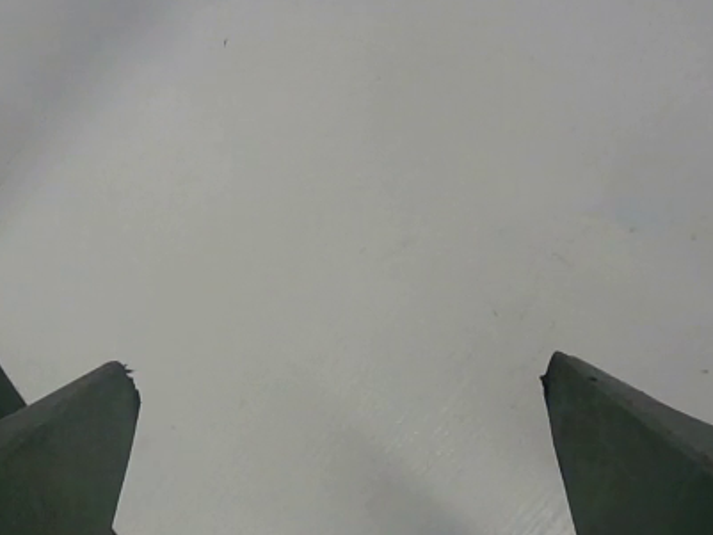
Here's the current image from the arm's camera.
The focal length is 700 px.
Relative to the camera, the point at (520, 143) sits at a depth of 388 mm.
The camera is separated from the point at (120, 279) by 451 mm.
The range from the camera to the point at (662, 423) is 103 mm.
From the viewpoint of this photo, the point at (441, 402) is 342 mm away.
